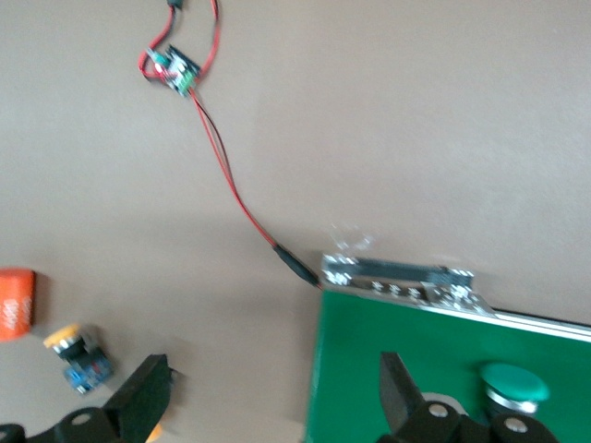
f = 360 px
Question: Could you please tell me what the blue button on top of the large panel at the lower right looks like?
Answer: The button on that panel is actually green, with a round top and a silvery ring beneath it.

Question: Which would the camera see as farther away: point (398, 307) or point (404, 84)? Answer in a sentence.
Answer: Point (404, 84) sits farther back.

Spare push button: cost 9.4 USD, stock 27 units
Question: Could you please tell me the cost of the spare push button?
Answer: The spare push button costs 9.4 USD.

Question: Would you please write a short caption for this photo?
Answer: Robot gripper above wired electronic parts

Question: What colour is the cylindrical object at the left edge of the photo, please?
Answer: Orange-red

Question: In this picture, how far from the camera is point (565, 279) in cm? Tell me briefly.
Answer: About 30.8 centimeters from the camera.

